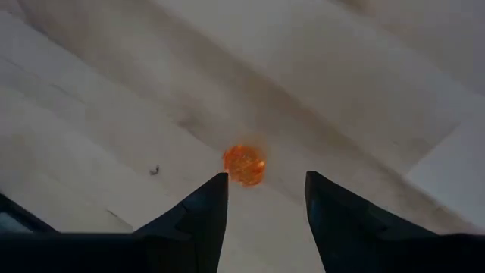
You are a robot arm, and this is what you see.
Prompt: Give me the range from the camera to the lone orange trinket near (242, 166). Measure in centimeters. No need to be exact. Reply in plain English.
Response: Measured from the camera, the lone orange trinket near (242, 166) is 14 centimeters away.

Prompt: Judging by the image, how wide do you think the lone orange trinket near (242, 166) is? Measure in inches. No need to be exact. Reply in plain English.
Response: To fit around the lone orange trinket near (242, 166), the fingers should spread 1 inch.

